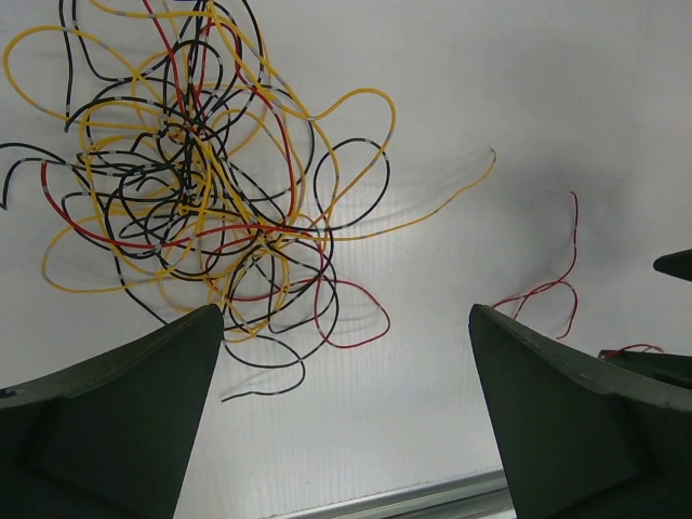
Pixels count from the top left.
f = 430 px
Prompt: Depth reading at pixel (48, 411)? Roughly is fine.
Response: 65 mm

Prompt: Quick one: depth of pixel (270, 37)? Roughly is fine.
Response: 234 mm

Prompt: Tell me how far it is between pixel (107, 167) and pixel (255, 78). Roughly is fine.
Response: 91 mm

Prompt: Taking 200 mm as the threshold, is pixel (601, 478) beyond it from the camera? (yes/no)
Response: no

Prompt: which one closer to camera, pixel (255, 78) or pixel (76, 447)?
Response: pixel (76, 447)

Prompt: Could you tell me how far apart pixel (48, 411) and pixel (270, 37) really are? Roughly is fine.
Response: 226 mm

